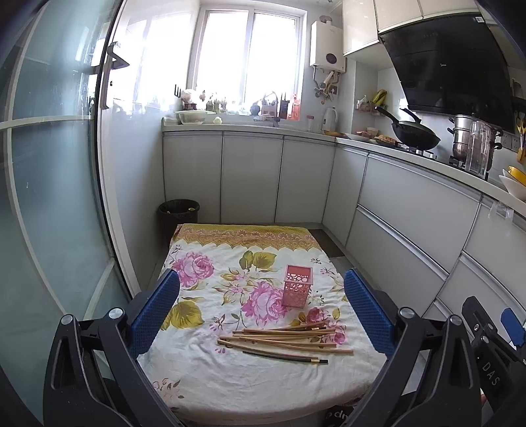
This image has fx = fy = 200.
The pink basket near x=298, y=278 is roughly 68 millimetres across.
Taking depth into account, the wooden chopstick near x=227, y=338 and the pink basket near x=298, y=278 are 254 millimetres apart.
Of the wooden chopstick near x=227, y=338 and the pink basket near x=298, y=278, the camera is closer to the wooden chopstick.
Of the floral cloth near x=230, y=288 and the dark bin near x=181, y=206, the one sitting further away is the dark bin.
